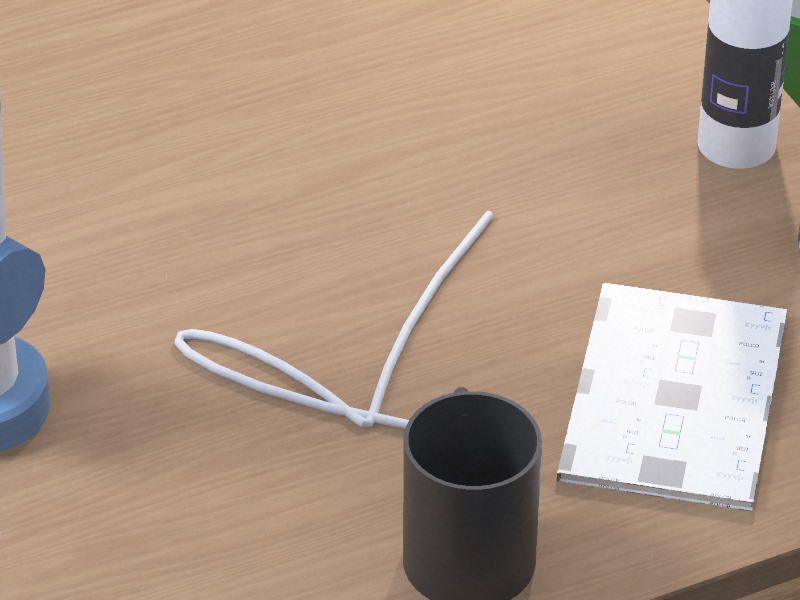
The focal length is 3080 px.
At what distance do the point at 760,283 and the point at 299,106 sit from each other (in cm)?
39.6

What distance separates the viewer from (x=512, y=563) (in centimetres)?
198.9

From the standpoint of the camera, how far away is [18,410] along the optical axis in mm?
2093

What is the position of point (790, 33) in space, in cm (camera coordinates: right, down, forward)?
(41.6, -28.4, 327.4)

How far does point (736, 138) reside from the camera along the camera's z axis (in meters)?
2.314

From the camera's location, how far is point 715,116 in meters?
2.310

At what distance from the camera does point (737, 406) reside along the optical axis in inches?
83.95

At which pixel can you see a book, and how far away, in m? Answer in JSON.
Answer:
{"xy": [674, 397], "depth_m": 2.139}

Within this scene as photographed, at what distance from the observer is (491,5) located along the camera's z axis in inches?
97.71

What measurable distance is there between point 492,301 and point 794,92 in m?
1.178

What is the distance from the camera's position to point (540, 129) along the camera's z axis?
2.367 meters

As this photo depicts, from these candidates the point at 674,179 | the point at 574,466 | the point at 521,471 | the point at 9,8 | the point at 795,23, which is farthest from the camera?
the point at 795,23

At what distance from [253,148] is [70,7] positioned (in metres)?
0.234

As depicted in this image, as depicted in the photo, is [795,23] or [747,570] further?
[795,23]

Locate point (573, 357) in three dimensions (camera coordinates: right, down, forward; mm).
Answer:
(123, 41, 2181)

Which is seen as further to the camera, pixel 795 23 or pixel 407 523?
pixel 795 23

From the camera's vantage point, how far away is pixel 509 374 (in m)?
2.168

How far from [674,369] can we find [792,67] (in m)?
1.203
